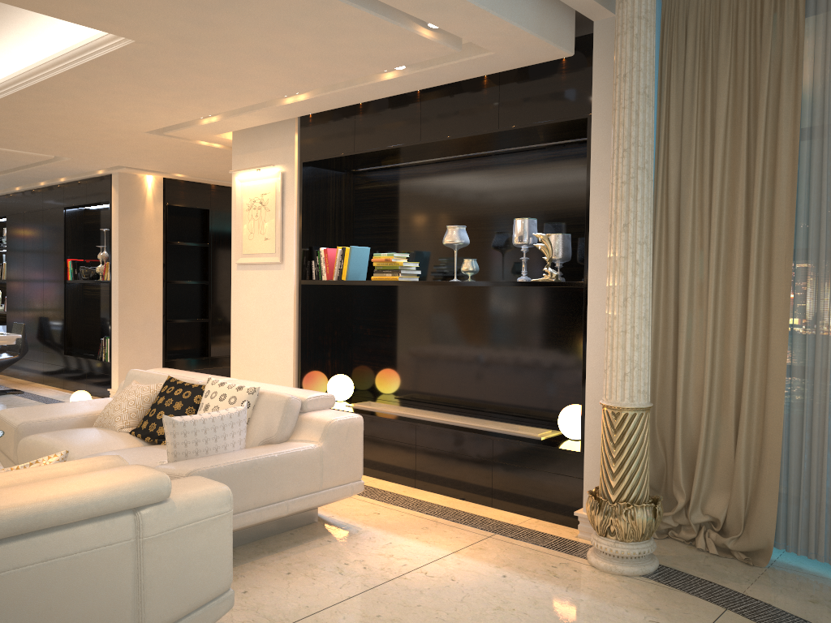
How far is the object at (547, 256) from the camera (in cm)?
432.6
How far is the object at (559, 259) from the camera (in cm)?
454.0
